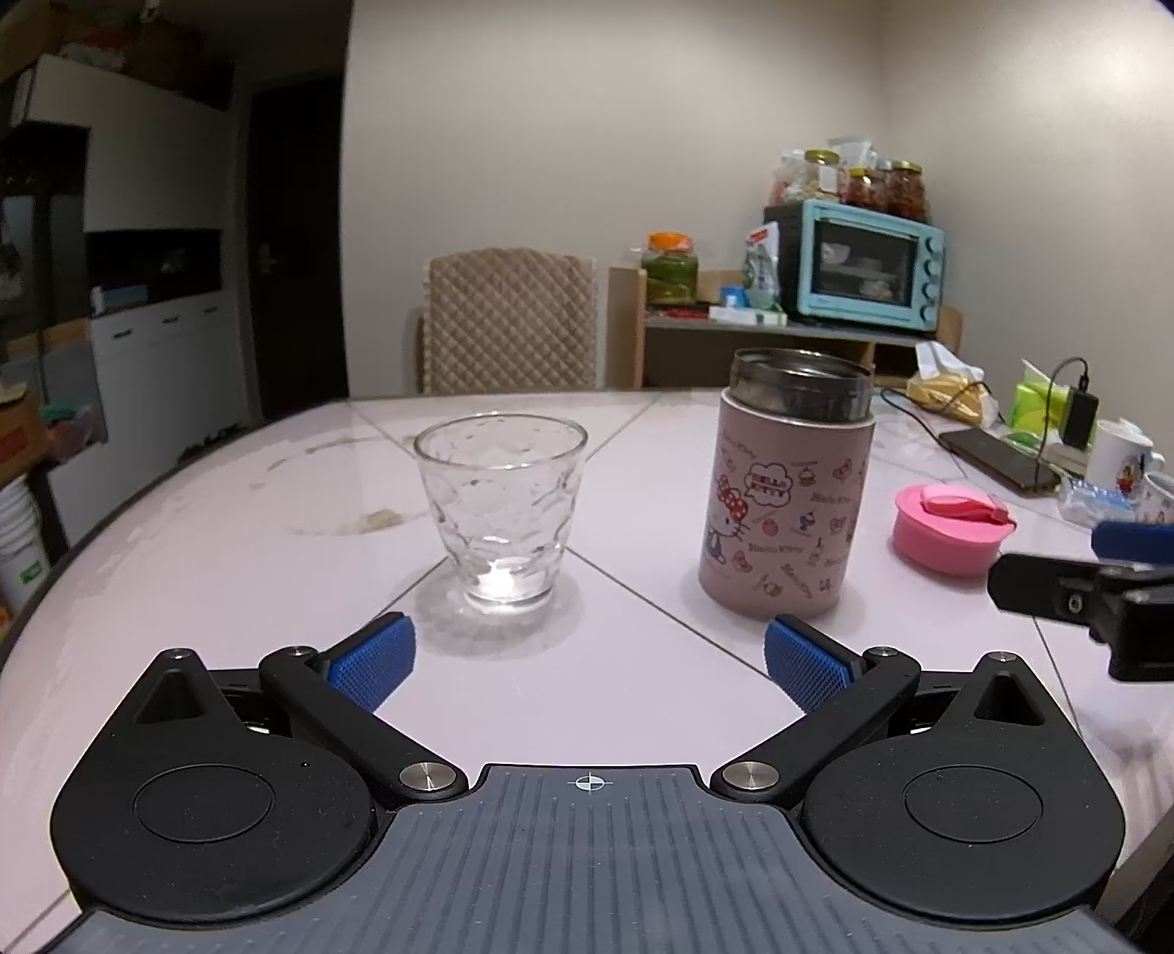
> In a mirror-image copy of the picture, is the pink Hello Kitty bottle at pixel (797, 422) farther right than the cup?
no
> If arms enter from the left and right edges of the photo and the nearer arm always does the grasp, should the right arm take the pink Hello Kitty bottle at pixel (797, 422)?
yes
